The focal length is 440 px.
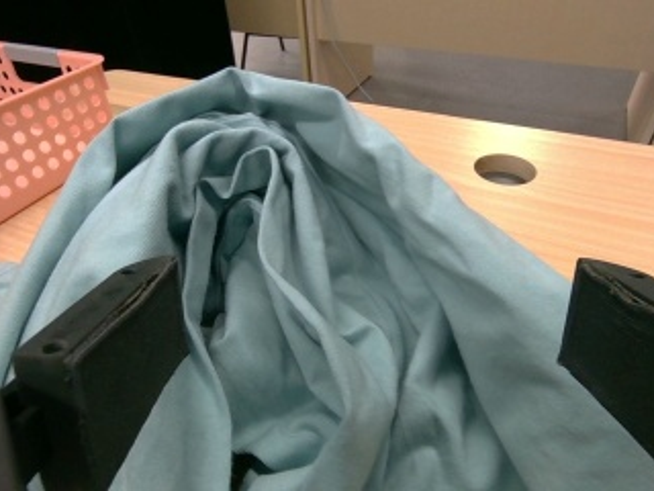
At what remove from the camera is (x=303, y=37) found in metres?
1.71

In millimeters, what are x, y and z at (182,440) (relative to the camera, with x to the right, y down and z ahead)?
(-43, 59, 133)

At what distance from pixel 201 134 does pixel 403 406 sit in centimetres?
13.1

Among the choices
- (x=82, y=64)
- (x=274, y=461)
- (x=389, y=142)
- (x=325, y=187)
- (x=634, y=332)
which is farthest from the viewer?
(x=82, y=64)

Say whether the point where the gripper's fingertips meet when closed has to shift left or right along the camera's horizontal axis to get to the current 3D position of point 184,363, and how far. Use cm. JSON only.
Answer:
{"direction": "left", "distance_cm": 5.8}

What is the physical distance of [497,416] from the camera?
0.480 ft

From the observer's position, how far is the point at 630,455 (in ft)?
0.40

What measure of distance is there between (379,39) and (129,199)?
63.89 inches

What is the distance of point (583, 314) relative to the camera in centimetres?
8.7

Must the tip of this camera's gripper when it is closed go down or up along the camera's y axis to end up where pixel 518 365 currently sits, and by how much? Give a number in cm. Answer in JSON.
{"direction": "down", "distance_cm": 2.9}

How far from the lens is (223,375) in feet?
0.53

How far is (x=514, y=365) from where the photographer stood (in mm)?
139

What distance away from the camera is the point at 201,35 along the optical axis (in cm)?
136.7

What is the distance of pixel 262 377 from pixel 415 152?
0.940ft

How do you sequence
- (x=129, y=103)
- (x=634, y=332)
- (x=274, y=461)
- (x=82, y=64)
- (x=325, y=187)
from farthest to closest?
(x=129, y=103) → (x=82, y=64) → (x=325, y=187) → (x=274, y=461) → (x=634, y=332)

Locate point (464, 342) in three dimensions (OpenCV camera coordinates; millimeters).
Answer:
(48, 34, 155)

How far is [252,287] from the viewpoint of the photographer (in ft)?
0.63

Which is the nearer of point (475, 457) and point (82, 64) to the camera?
point (475, 457)

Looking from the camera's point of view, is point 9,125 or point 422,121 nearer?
point 9,125

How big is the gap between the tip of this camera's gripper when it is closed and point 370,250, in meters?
0.11

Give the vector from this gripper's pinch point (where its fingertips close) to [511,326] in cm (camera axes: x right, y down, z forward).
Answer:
(4.9, 1.7, 2.7)

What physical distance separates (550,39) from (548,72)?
3.343ft

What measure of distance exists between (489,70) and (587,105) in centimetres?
53.8

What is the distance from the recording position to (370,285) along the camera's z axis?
211 millimetres

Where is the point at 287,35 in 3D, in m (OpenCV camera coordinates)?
(-0.157, -0.828, 1.751)

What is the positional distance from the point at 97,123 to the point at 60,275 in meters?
0.31

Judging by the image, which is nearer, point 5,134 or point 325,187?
point 325,187
